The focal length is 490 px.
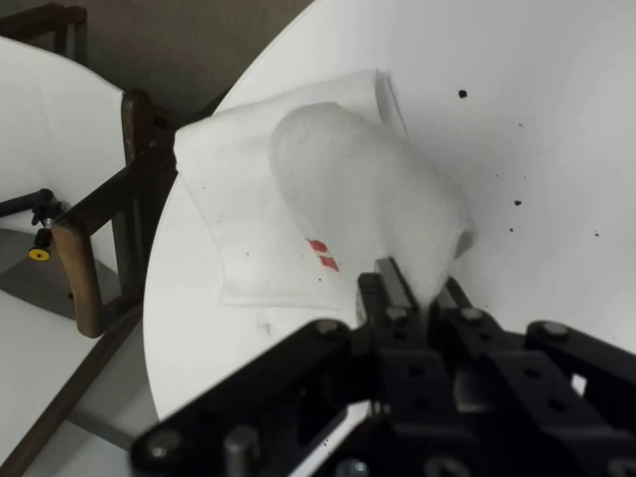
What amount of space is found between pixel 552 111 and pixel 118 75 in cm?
120.6

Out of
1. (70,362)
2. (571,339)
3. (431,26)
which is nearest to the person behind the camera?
(571,339)

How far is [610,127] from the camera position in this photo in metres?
0.264

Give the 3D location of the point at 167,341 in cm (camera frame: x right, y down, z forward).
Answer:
(-14.6, 10.0, 46.8)

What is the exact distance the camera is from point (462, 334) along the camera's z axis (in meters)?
0.122

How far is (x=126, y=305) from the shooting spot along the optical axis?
773mm

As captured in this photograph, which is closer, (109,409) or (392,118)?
(392,118)

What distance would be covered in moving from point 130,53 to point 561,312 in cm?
118.5

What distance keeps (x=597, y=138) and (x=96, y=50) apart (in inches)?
49.73

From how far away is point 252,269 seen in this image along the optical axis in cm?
37.1

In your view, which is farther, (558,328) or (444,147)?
(444,147)

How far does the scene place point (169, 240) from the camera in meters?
0.410

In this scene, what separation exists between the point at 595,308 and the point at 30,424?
863mm

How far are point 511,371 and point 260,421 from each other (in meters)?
0.052

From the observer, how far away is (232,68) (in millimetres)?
1128

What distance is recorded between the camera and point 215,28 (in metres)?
1.097

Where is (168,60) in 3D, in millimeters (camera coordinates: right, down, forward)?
(-361, -430, 1170)

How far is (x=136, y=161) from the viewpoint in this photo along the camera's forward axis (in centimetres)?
74.5

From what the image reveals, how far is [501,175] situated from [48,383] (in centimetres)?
85.2

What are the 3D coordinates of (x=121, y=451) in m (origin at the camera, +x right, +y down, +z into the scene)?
(-0.356, 0.386, 0.876)

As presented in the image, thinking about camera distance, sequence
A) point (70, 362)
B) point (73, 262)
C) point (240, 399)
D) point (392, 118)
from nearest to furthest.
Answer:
1. point (240, 399)
2. point (392, 118)
3. point (73, 262)
4. point (70, 362)

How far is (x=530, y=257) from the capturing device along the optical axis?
31.3 cm
